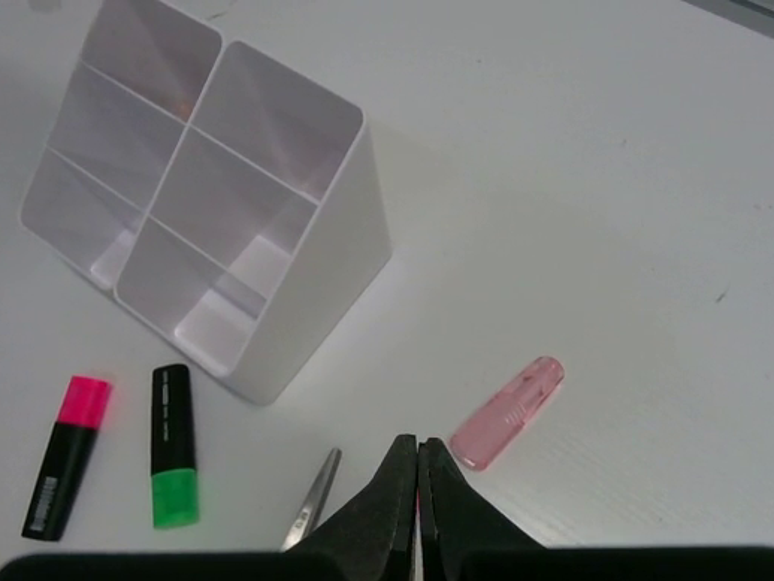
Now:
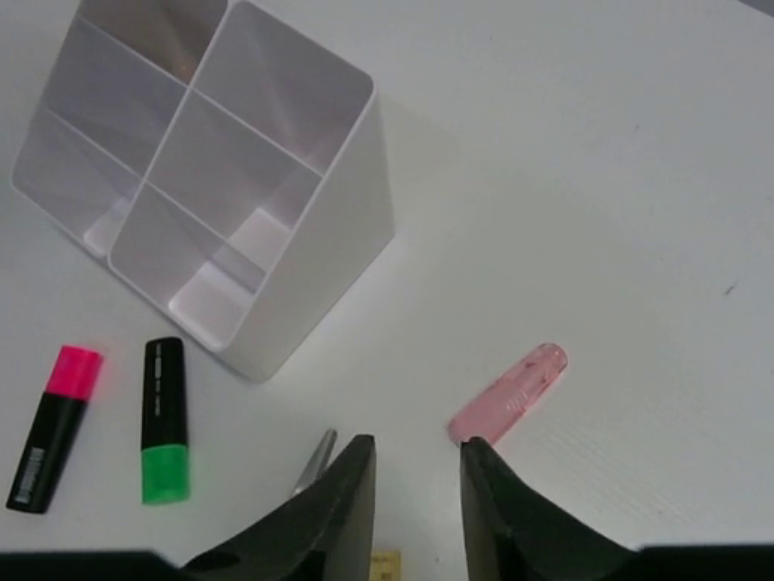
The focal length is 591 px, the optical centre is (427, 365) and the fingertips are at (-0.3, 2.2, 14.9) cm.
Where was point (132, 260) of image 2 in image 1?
[137, 291]
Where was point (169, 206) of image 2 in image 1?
[171, 238]
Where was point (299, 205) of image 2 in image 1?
[297, 231]
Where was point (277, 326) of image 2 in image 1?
[279, 350]
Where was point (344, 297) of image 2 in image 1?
[344, 319]
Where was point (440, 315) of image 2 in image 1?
[438, 333]
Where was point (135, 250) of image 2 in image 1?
[140, 281]
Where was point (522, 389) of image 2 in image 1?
[520, 402]
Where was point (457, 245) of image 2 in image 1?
[453, 263]
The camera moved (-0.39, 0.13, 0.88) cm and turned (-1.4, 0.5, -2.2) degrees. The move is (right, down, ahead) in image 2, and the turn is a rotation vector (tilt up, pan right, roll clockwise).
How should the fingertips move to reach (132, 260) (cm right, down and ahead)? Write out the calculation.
In image 1: (137, 291)
Lens distortion: small
With the camera's turn undone = (137, 291) rotated by (1.4, -0.5, 2.2) degrees = (133, 265)
Parallax in y = 265 - 260 = 5 px, too small to triangulate
Depth ≈ 33.9 cm
Right of the camera ≈ -17.2 cm
Down from the camera ≈ -6.1 cm
Offset = (right, down, depth) - fingertips = (-17.2, -6.1, 33.9) - (-0.3, 2.2, 14.9) = (-16.9, -8.3, 19.0) cm
Between the fingers? no
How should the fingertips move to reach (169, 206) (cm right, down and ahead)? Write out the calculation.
In image 1: (171, 238)
Lens distortion: small
With the camera's turn undone = (171, 238) rotated by (1.4, -0.5, 2.2) degrees = (169, 212)
Parallax in y = 212 - 206 = 6 px, too small to triangulate
Depth ≈ 32.7 cm
Right of the camera ≈ -14.4 cm
Down from the camera ≈ -8.9 cm
Offset = (right, down, depth) - fingertips = (-14.4, -8.9, 32.7) - (-0.3, 2.2, 14.9) = (-14.1, -11.1, 17.8) cm
Between the fingers? no
